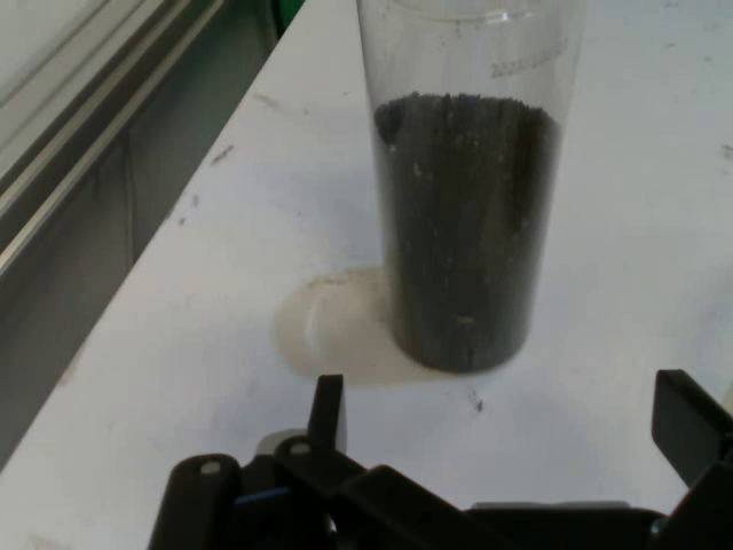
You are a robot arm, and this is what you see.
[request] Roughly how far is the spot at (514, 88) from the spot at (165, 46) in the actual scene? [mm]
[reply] 461 millimetres
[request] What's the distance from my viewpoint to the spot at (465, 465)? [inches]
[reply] 10.6 inches
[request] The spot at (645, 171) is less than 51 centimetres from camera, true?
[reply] Yes
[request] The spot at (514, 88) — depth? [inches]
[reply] 7.5 inches
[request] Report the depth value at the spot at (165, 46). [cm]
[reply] 57.8 centimetres
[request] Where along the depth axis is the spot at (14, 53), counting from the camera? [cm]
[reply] 52.4 centimetres
